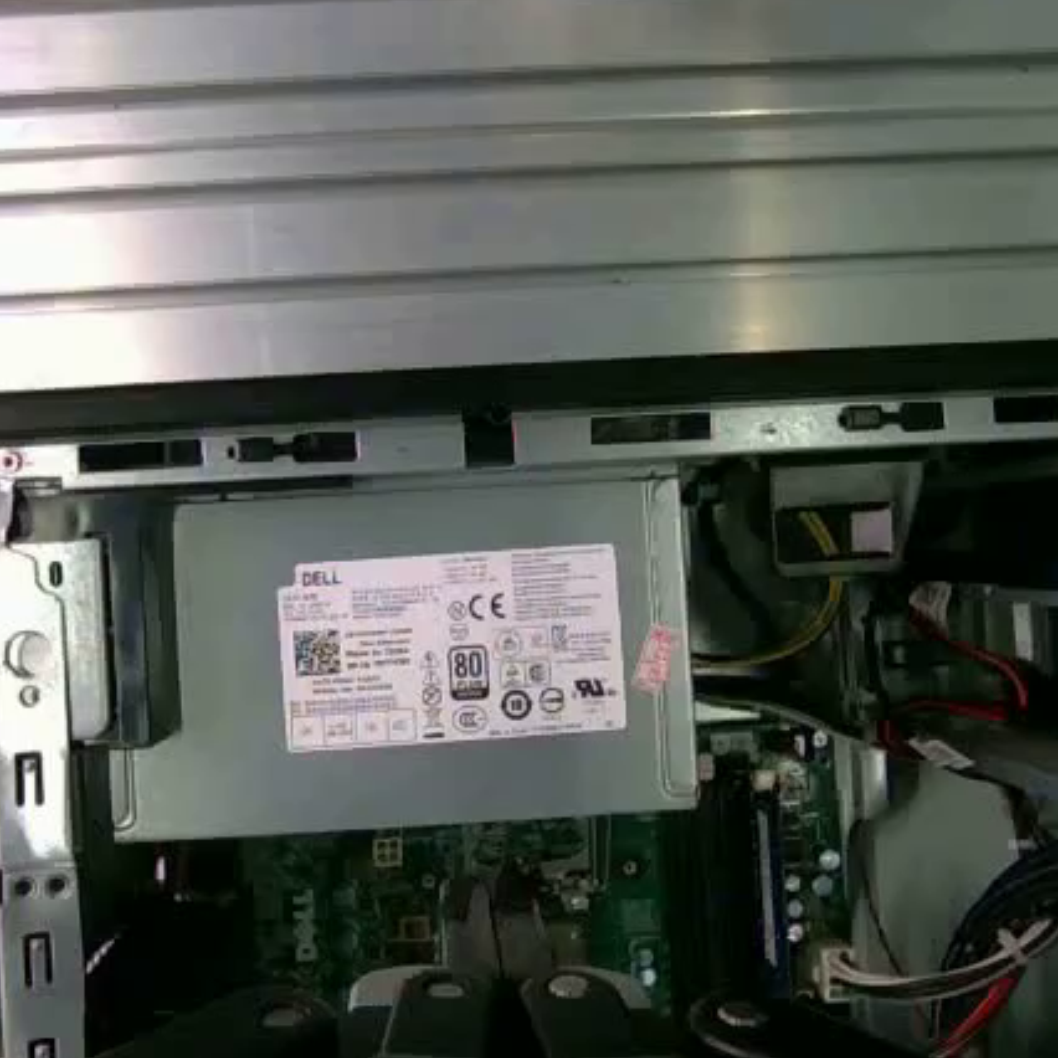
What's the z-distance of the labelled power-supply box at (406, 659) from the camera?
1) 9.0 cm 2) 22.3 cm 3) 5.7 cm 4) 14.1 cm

2

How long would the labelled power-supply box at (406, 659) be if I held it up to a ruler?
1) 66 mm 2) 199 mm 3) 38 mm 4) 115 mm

4

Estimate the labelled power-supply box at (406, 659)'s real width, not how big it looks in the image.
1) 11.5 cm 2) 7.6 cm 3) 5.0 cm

2

